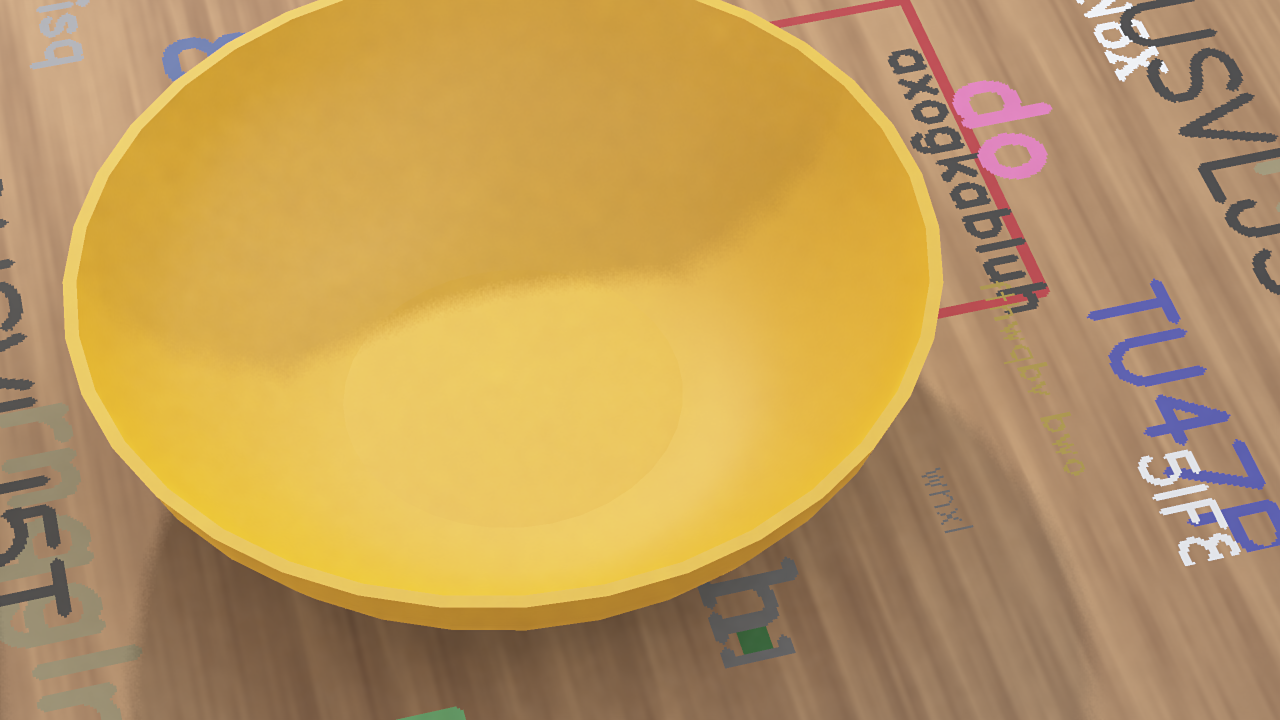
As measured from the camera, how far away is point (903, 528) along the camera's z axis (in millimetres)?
655

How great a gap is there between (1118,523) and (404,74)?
0.670 ft

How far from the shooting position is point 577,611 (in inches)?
23.08

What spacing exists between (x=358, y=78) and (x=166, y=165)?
0.056m

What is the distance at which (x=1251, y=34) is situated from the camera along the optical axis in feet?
2.498

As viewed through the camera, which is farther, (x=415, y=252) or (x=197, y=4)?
(x=197, y=4)

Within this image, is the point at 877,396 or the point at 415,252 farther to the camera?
the point at 415,252

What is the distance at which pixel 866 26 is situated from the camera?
2.511ft

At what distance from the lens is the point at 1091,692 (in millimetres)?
625

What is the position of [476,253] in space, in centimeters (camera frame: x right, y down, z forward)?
(-4.0, -2.6, 70.7)

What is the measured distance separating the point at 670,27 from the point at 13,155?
17.2 centimetres

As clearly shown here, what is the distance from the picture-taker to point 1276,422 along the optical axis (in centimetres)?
67.4

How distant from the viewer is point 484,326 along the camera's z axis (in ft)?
2.270

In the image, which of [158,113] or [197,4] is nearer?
[158,113]

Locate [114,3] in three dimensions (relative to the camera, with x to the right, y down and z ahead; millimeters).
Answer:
(-140, -95, 775)

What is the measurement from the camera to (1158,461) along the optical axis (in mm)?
667

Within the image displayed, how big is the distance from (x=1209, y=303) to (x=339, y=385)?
209 mm
